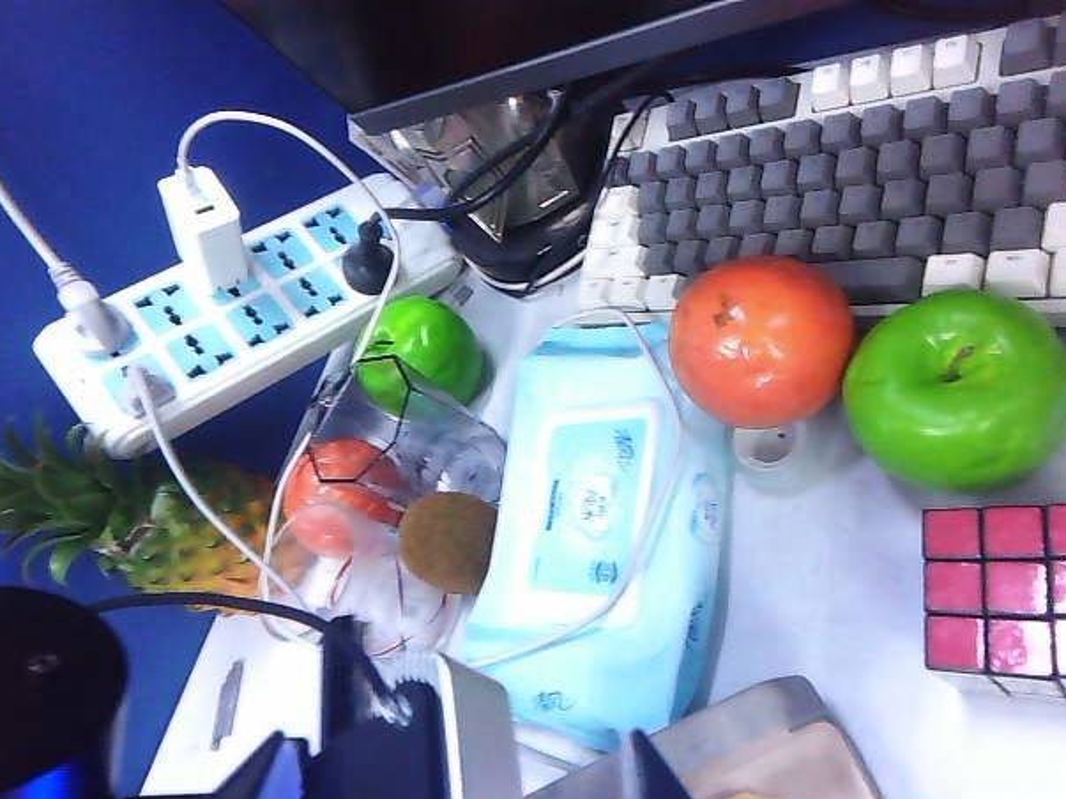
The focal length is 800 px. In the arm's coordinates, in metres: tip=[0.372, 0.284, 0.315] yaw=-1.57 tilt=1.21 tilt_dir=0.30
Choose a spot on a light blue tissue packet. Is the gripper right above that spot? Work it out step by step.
Light blue tissue packet: pixel (603, 532)
Spot straight below the gripper: below the image
Gap right in the image ≈ -0.125 m
Gap up in the image ≈ 0.141 m
Image right, in the arm's axes = (cos(yaw), sin(yaw)) = (cos(-1.57), sin(-1.57)) = (0.001, -1.000)
Image up, in the arm's axes = (-sin(yaw), cos(yaw)) = (1.000, 0.001)
Move = gap right * image right + gap up * image up = -0.125 * (0.001, -1.000) + 0.141 * (1.000, 0.001) = (0.141, 0.125) m
Target = tip + move = (0.372, 0.284) + (0.141, 0.125) = (0.513, 0.409) m
Distance to move = sqrt(0.141^2 + 0.125^2) = 0.188 m
Lined up (within 0.02 m)? 0.188 >= 0.02, so no
